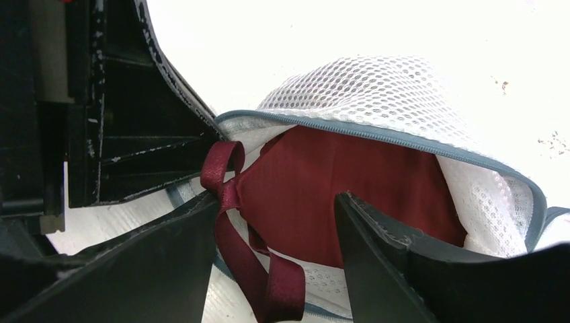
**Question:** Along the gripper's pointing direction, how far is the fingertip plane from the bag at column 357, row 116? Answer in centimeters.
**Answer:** 1.1

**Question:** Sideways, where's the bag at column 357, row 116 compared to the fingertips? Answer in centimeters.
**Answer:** right 3.4

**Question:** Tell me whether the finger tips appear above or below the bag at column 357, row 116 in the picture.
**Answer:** below

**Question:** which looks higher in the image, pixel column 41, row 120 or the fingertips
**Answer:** pixel column 41, row 120

